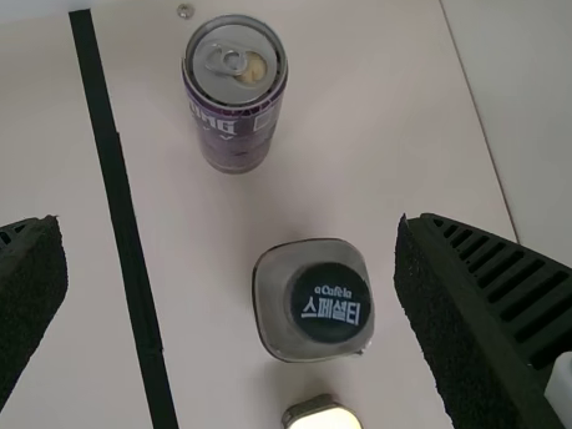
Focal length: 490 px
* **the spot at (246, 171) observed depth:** 15.5 inches
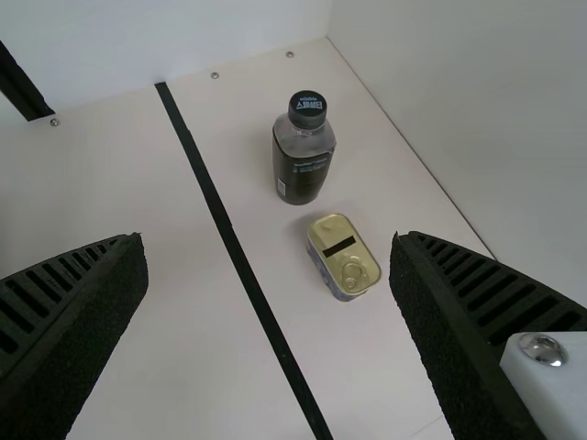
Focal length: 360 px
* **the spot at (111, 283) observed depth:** 3.6 inches
